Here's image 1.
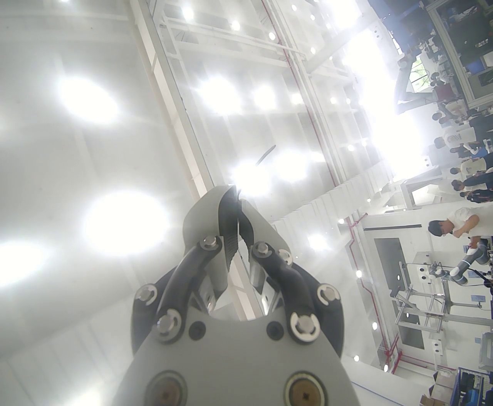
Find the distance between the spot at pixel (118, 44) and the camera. 461 centimeters
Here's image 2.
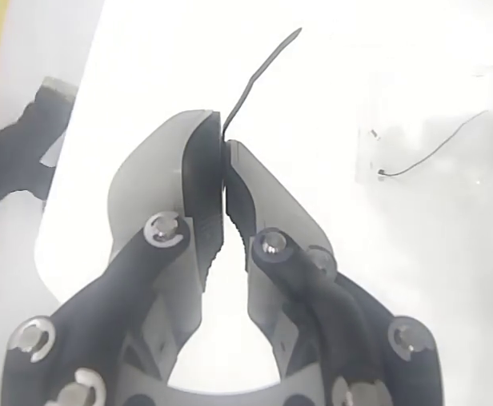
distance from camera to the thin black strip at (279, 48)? 37 centimeters
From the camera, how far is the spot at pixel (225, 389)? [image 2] 49 centimeters
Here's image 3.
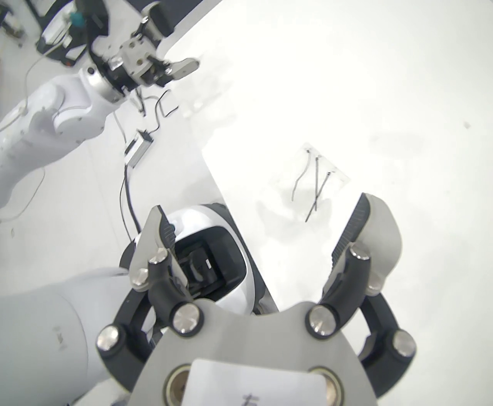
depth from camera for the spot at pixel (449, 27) 27 centimeters
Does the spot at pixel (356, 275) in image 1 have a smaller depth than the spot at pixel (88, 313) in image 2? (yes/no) No
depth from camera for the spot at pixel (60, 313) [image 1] 379 centimeters
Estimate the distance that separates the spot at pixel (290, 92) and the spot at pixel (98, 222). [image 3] 188 centimeters
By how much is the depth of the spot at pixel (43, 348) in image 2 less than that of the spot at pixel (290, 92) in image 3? 27 centimeters
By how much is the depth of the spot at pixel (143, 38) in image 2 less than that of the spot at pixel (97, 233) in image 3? 105 centimeters
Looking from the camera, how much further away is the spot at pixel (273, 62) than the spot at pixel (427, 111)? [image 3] 8 centimeters
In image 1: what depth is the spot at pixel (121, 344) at 422 centimeters
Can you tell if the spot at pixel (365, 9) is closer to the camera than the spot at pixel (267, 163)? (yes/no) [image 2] Yes
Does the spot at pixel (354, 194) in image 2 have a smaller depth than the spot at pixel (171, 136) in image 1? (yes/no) Yes
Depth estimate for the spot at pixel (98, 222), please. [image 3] 150 centimeters
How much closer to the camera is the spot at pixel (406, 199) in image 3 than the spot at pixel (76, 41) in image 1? 383 centimeters
